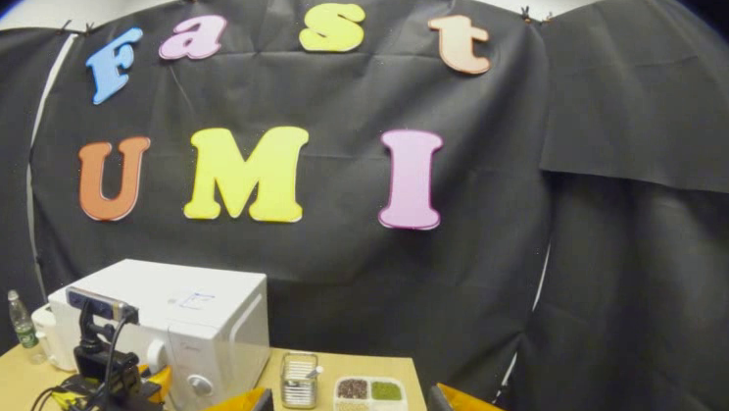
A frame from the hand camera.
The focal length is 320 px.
est. distance the tray at (x=371, y=400) to the basket at (x=298, y=380):
17.0 cm
the spot at (x=489, y=208) depth estimate:
85.8 cm
point-to-point distance the oven at (x=181, y=333)–the spot at (x=489, y=208):
82.5 cm
distant one of the tray at (x=371, y=400), the spot at (x=226, y=63):
The spot at (x=226, y=63)
